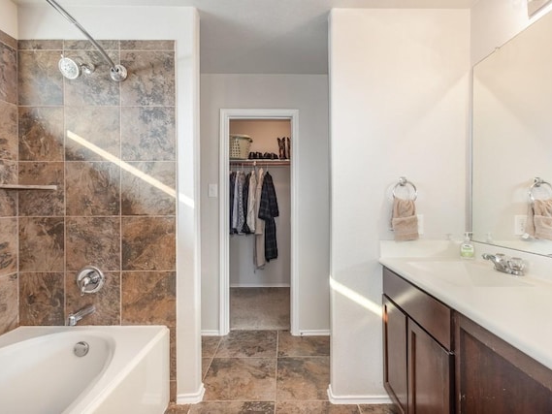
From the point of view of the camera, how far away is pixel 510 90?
141 centimetres

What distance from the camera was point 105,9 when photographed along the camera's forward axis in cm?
171

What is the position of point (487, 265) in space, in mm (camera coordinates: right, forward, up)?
(1144, 1490, -315)

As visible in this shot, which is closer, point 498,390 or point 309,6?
point 498,390

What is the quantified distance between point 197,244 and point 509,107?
1.87 metres

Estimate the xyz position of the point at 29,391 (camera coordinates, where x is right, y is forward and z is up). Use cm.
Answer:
(-121, 145, -91)

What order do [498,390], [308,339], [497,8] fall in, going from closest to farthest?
[498,390]
[497,8]
[308,339]

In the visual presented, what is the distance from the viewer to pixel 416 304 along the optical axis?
48.8 inches

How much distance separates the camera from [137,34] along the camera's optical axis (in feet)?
5.63

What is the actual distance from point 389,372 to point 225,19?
2.34 metres

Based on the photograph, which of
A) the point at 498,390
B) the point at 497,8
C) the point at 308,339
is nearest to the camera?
the point at 498,390

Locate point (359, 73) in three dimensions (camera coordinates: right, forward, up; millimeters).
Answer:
(503, 1685, 803)

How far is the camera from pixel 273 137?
410 cm

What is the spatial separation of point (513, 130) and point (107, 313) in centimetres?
244

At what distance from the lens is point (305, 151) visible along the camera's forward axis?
8.30 feet

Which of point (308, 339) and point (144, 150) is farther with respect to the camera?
point (308, 339)

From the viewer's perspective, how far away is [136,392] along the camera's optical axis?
132 centimetres

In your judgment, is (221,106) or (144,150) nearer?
(144,150)

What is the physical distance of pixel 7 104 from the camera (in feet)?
5.46

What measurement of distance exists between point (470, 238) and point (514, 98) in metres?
0.78

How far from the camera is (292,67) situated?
240 centimetres

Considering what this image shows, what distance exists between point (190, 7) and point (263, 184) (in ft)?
7.04

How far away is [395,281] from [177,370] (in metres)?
1.37
